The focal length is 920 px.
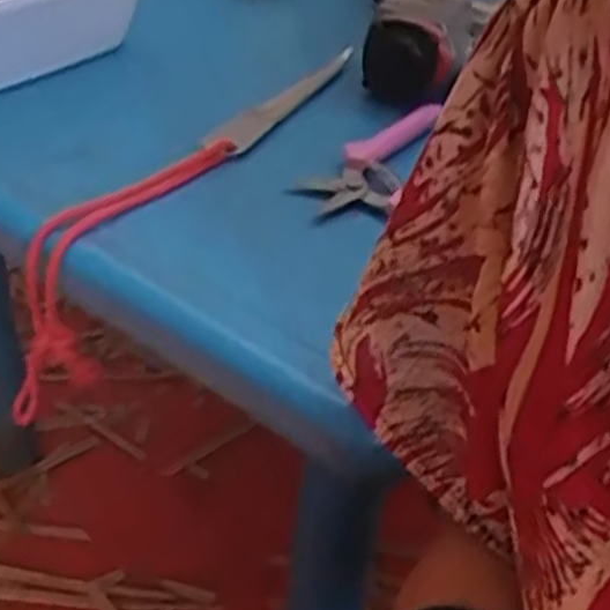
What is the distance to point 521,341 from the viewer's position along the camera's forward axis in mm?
265

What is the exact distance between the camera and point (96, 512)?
1.006 m

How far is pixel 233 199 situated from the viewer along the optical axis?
0.546 metres

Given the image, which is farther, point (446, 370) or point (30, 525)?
point (30, 525)

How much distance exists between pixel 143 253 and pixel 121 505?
583 millimetres

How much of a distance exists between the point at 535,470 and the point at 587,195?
8.1 cm

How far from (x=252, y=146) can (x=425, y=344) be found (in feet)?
0.944

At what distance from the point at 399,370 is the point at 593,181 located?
0.138 m

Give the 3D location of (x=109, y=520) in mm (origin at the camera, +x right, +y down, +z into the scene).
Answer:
(-212, 234, 1006)

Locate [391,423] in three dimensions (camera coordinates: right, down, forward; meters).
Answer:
(0.034, 0.047, 0.365)

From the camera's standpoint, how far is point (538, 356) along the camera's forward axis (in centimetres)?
26.2

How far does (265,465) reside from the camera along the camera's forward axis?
44.17 inches

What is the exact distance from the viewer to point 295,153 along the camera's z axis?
1.948 ft

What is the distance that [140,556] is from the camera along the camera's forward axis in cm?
101.4

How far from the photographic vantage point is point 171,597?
906 millimetres

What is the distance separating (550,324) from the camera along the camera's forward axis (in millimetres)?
259

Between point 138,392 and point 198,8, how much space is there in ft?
1.773

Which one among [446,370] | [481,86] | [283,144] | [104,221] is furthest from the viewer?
[283,144]

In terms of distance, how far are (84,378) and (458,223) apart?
0.286 meters

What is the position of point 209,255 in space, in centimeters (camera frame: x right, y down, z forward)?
(-5.2, -2.7, 50.6)

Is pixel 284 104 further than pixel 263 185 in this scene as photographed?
Yes

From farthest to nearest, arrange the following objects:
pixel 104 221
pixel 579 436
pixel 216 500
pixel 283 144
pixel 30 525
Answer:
pixel 216 500
pixel 30 525
pixel 283 144
pixel 104 221
pixel 579 436

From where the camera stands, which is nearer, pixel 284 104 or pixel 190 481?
pixel 284 104
